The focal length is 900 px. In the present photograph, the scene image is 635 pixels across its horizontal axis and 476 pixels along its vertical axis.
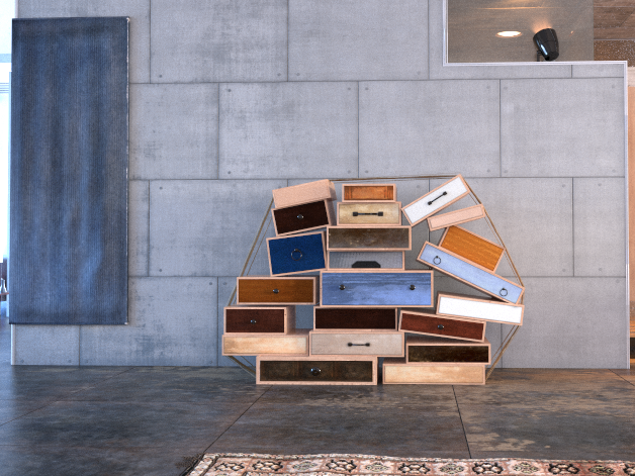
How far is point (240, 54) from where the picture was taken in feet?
21.1

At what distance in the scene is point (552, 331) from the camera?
6.17 metres

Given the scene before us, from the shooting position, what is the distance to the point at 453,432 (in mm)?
4100

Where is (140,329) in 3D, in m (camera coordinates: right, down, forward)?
(-1.27, 0.66, 6.50)

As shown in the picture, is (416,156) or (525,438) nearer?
(525,438)

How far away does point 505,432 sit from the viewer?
4.08 meters

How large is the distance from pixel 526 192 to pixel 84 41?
3341 mm

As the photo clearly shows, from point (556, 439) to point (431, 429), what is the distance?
58 centimetres

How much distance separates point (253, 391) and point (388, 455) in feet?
5.79

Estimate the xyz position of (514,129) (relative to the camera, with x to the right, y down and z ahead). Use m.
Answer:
(1.38, -0.76, 6.21)

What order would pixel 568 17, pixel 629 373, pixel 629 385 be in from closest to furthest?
pixel 629 385 → pixel 629 373 → pixel 568 17

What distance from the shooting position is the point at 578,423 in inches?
167

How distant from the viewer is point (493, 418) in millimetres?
4392

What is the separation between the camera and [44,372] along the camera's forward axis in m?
6.19

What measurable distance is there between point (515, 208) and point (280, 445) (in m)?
3.00

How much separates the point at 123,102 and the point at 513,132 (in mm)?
2787

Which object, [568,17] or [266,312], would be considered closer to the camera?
[266,312]

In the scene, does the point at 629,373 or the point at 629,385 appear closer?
the point at 629,385

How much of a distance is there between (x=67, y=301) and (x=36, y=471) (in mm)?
3143

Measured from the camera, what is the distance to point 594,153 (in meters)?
6.15

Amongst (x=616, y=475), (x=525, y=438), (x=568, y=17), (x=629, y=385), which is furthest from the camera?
(x=568, y=17)

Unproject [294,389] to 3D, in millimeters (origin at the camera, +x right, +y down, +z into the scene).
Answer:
(-132, 901, 5357)

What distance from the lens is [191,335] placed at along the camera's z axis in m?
6.46
